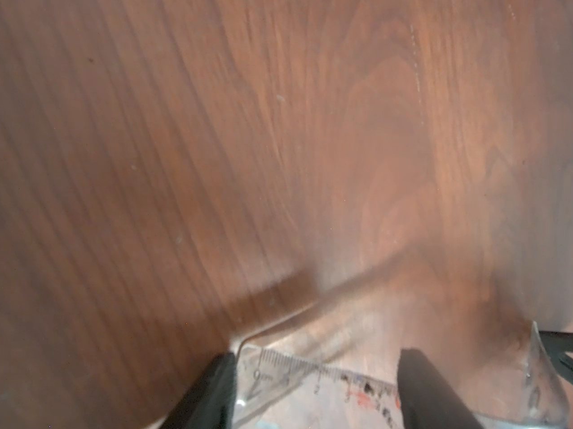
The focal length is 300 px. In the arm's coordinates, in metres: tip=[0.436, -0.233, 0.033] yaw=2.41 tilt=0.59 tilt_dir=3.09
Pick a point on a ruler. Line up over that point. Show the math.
Ruler: at (304, 405)
Where the gripper would land: (300, 329)
Offset right in the picture ~ 0.001 m
Offset up in the picture ~ -0.026 m
Picture right, in the arm's axes = (cos(yaw), sin(yaw)) = (cos(2.41), sin(2.41)) = (-0.744, 0.668)
Picture up, in the arm's axes = (-sin(yaw), cos(yaw)) = (-0.668, -0.744)
Move = offset right * picture right + offset up * picture up = 0.001 * (-0.744, 0.668) + (-0.026) * (-0.668, -0.744) = (0.017, 0.020) m
Goal = tip + move = (0.436, -0.233) + (0.017, 0.020) = (0.453, -0.213) m
Distance to move = sqrt(0.017**2 + 0.020**2) = 0.026 m
Lined up to begin with (within 0.02 m)? 0.026 >= 0.02, so no
